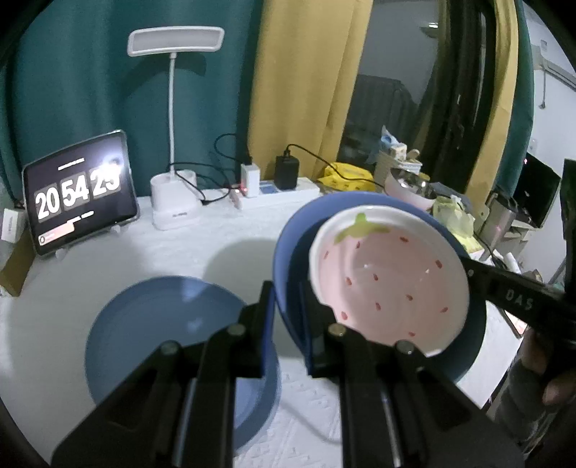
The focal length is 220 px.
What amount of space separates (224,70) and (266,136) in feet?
0.55

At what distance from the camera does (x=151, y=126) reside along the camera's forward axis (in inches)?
12.78

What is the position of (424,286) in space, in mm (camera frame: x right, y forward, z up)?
(113, 151, -44)

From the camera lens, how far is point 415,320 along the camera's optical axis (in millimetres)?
138

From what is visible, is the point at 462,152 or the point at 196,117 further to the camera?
the point at 462,152

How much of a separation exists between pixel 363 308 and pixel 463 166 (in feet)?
3.72

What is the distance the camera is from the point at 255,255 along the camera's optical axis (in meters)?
0.34

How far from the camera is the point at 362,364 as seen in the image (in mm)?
57

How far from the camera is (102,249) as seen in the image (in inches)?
11.08

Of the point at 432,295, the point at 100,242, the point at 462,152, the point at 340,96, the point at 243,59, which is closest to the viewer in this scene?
the point at 432,295

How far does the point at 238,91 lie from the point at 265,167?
182mm

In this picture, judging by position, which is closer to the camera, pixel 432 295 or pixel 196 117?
pixel 432 295

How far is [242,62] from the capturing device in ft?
1.13

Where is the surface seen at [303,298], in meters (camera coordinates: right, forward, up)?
(0.009, 0.105, -0.033)

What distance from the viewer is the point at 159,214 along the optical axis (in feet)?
1.21

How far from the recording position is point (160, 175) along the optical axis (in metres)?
0.37

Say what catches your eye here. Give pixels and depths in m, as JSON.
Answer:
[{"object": "strawberry dish", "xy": [388, 280], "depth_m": 0.173}, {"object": "worktop", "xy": [216, 237], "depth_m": 0.358}]

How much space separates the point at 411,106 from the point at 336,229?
128.2 centimetres
